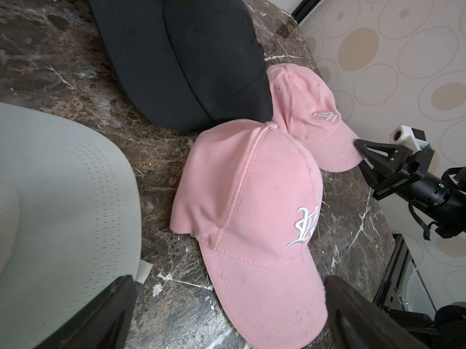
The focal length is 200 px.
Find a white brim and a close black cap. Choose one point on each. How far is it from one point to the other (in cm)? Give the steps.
White brim: at (78, 239), depth ≈ 14.1 cm
Close black cap: at (185, 50), depth ≈ 22.4 cm
Offset in the image plane ≈ 18.6 cm
Depth offset = 22.4 - 14.1 = 8.3 cm
Straight-line distance = √(offset in the image plane² + depth offset²) = √(18.6² + 8.3²) = 20.4 cm
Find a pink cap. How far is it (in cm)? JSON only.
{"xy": [249, 198], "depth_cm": 17.2}
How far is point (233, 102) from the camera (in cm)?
24.7
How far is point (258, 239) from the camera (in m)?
0.18
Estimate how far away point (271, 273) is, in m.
0.21
